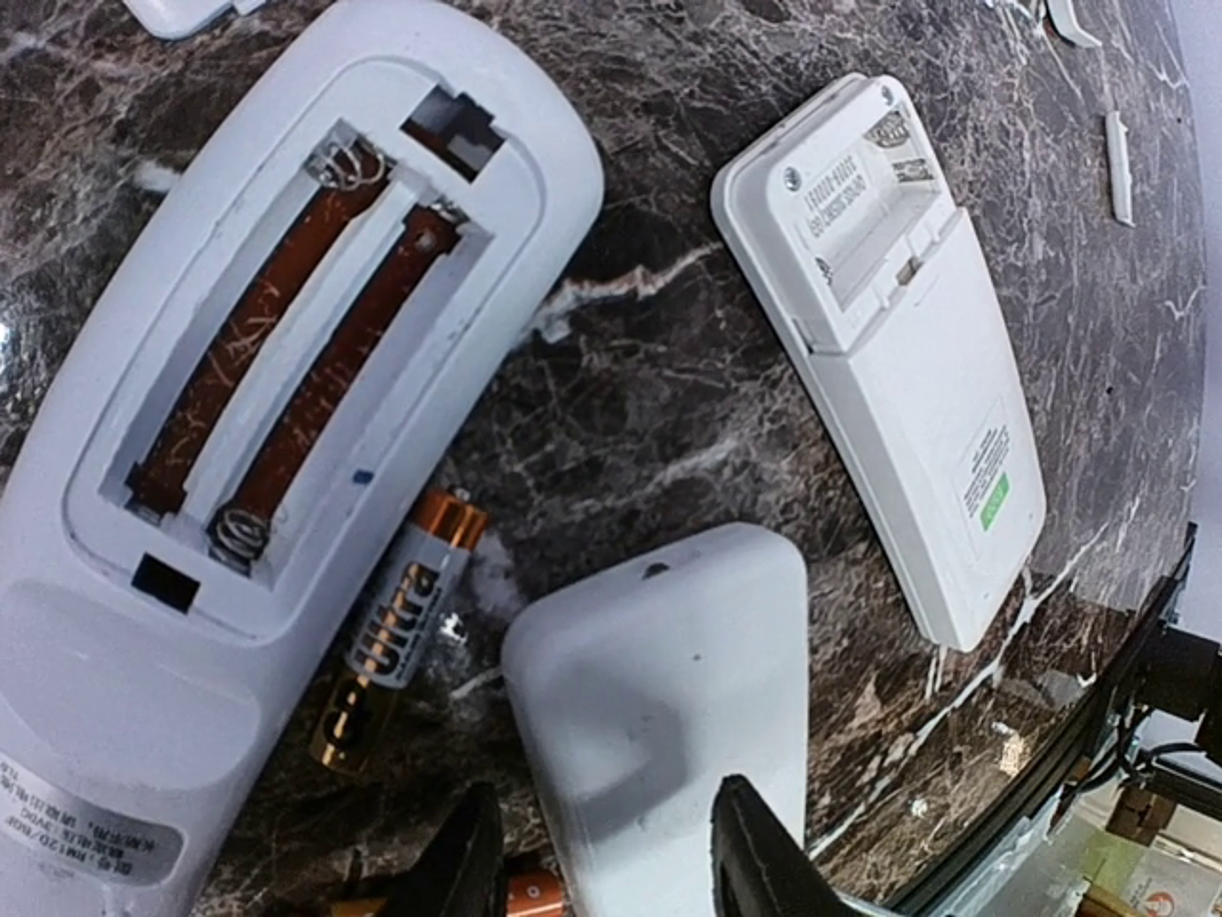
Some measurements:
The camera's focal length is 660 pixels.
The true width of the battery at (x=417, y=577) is 0.010 meters.
